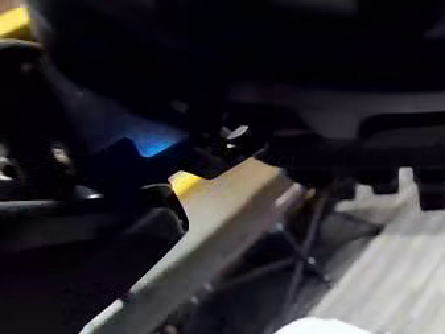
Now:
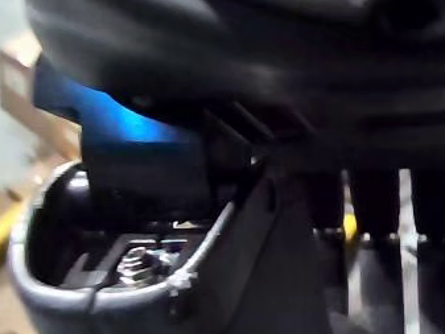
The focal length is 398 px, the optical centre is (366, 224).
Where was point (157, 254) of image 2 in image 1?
moved
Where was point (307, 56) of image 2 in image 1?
moved
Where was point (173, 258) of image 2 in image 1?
moved
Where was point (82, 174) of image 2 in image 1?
moved
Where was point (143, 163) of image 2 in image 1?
moved
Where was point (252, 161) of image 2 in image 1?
moved
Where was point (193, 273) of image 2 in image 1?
moved
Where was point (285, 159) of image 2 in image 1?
on the gripper
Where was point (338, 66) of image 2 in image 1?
moved
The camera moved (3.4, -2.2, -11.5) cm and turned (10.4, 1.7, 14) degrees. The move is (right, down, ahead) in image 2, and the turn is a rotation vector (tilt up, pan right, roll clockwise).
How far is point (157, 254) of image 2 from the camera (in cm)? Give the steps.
Same point in image 1: it moved, so can't triangulate
Depth by eye ≈ 5.4 cm
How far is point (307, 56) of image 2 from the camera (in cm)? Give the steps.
Same point in image 1: it moved, so can't triangulate
Depth by eye ≈ 5.1 cm
